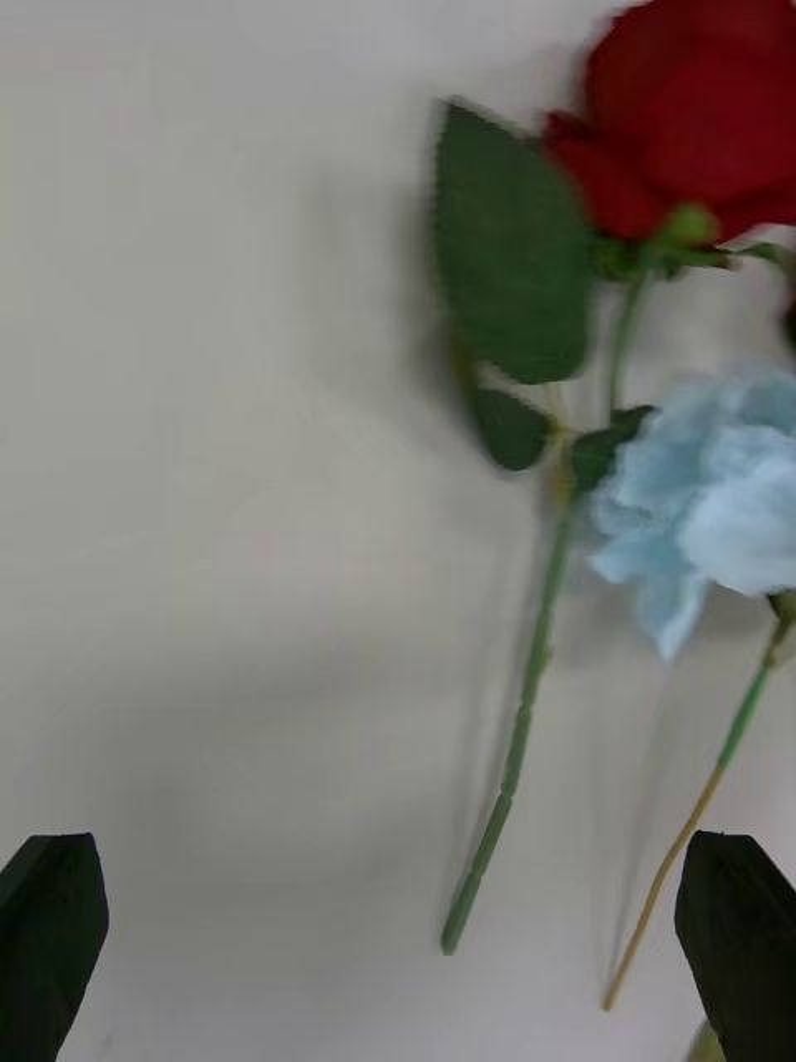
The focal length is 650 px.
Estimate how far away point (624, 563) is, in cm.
20.3
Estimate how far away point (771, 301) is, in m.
0.291
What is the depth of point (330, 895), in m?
0.204
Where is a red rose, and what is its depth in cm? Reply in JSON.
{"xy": [664, 105], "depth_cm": 15.4}
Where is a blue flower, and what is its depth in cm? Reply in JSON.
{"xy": [713, 482], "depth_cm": 17.1}
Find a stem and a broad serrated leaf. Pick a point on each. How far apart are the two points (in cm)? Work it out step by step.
Stem: pixel (538, 657), depth ≈ 23.2 cm
Broad serrated leaf: pixel (513, 249), depth ≈ 15.8 cm
Gap in the image plane ≈ 11.6 cm
Depth gap = 23.2 − 15.8 = 7.4 cm
Straight-line distance = √(gap in the image plane² + depth gap²) = √(11.6² + 7.4²) = 13.8 cm
